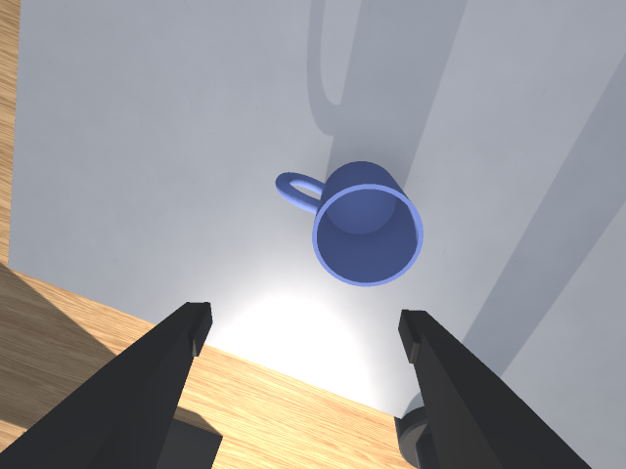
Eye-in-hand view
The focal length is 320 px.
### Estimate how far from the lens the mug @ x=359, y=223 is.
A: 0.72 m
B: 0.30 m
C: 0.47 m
B

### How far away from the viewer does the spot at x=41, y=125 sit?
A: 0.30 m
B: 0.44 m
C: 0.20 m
A

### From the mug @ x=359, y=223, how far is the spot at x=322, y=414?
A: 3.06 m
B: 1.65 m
B

